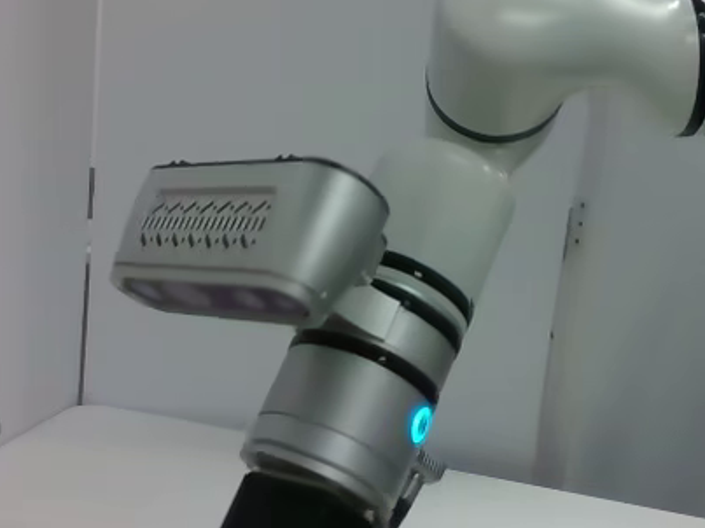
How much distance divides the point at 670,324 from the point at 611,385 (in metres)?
0.068

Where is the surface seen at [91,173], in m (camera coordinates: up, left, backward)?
(0.073, 0.212, -0.870)

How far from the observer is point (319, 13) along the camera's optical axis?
82.1 centimetres

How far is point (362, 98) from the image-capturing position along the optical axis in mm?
827

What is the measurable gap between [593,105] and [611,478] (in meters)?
0.304

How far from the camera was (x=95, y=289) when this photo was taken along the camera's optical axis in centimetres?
88.7

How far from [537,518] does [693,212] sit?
0.275 metres

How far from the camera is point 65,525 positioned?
0.679 metres

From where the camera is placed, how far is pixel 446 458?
868 millimetres

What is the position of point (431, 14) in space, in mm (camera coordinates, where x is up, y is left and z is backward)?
(188, -59, -809)

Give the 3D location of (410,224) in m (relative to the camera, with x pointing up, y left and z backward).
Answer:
(0.014, -0.020, -0.377)

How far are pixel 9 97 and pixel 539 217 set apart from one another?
15.68 inches

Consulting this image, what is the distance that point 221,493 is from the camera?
75.0cm

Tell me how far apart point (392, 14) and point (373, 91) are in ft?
0.193

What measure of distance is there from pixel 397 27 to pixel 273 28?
0.096 meters

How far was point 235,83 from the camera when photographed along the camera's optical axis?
0.840m

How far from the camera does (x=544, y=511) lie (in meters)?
0.775

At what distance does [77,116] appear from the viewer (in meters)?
0.837
